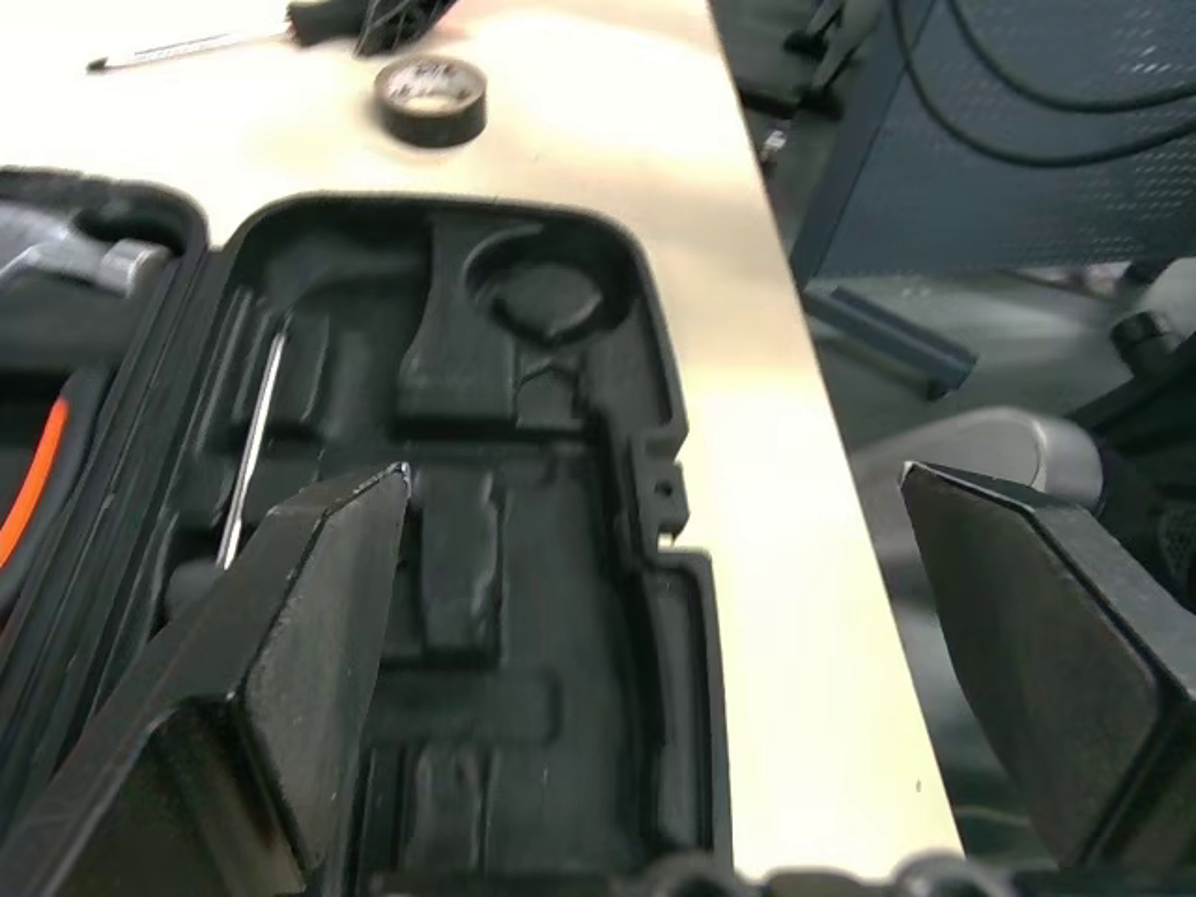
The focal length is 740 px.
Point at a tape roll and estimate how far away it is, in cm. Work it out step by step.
Location: (430, 98)
Edges: (376, 101), (484, 101)
Apparent size = 484 − 376 = 108 px
Real size ≈ 4.5 cm
Distance = focal length × real size ÷ apparent size = 740 × 4.5 ÷ 108 = 30.8 cm
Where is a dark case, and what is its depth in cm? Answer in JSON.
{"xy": [479, 344], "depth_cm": 22.5}
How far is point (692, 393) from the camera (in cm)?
24.7
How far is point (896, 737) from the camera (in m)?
0.189
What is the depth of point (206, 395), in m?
0.206
